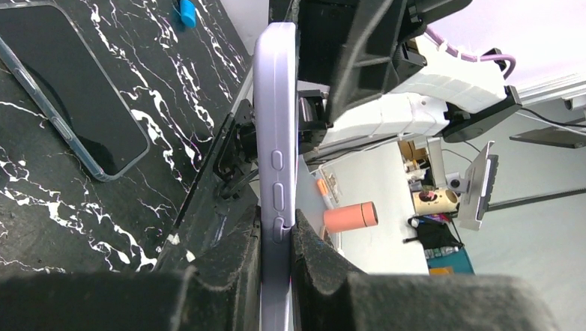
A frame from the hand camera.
* **larger camera distance point column 470, row 36 or point column 270, row 49:** point column 470, row 36
* **Euclidean distance point column 470, row 36 to point column 438, row 71:** 0.377 m
* **point column 270, row 49 ↔ point column 84, row 61 distance:** 0.268 m
* **depth of point column 84, row 61:** 0.284 m
* **camera depth of point column 438, row 71:** 0.377 m
* **depth order point column 444, row 249 vs point column 529, row 25 - farther:** point column 444, row 249
* **distance camera to point column 204, row 10:** 0.546 m
* **est. distance point column 444, row 249 to point column 529, row 25:** 2.624 m
